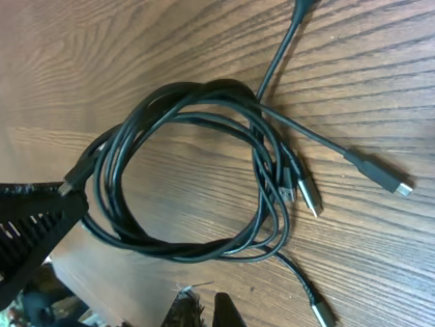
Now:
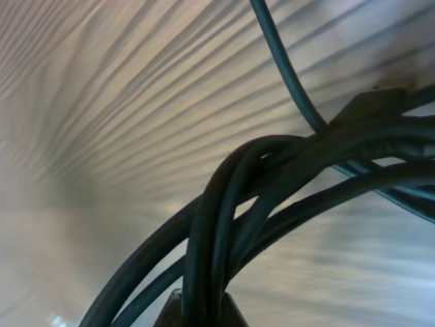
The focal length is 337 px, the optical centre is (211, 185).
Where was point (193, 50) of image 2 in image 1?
[277, 22]
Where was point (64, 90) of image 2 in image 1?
[154, 29]
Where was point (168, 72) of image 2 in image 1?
[251, 34]
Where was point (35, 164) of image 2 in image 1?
[95, 87]
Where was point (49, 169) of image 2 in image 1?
[107, 94]
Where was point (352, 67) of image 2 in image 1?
[386, 61]
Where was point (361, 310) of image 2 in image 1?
[337, 250]
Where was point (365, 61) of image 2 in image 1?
[395, 58]
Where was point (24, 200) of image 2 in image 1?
[66, 120]
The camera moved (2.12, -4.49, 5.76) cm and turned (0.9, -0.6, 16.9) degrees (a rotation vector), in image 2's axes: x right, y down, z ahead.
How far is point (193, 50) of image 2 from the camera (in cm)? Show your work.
Same point in image 1: (277, 22)
Lens distortion: small
Corrected for the turn = (277, 22) rotated by (-0.9, 0.6, -16.9) degrees = (231, 16)
Disparity in x = 231 - 193 = 38 px
Pixels from centre = 231 - 211 = 20 px
Depth = (focal length × move right - pixels from centre × move ahead) / disparity = (337 × 2.12 - 20 × 5.76) / 38 = (714.44 - 115.2) / 38 = 599.24 / 38 = 15.8 cm
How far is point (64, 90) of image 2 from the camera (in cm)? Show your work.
Same point in image 1: (154, 29)
Lens distortion: small
Corrected for the turn = (154, 29) rotated by (-0.9, 0.6, -16.9) degrees = (116, 58)
Disparity in x = 116 - 64 = 52 px
Pixels from centre = 116 - 211 = -95 px
Depth = (focal length × move right - pixels from centre × move ahead) / disparity = (337 × 2.12 - (-95) × 5.76) / 52 = (714.44 - (-547.2)) / 52 = 1261.64 / 52 = 24.3 cm
